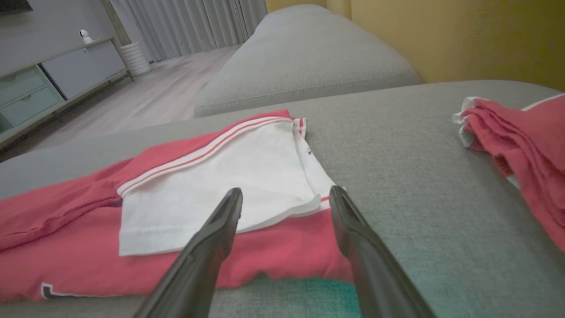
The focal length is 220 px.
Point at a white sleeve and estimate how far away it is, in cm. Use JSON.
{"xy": [212, 181], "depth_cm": 17.8}
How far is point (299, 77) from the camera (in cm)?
49.6
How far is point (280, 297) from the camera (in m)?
0.12
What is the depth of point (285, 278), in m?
0.13
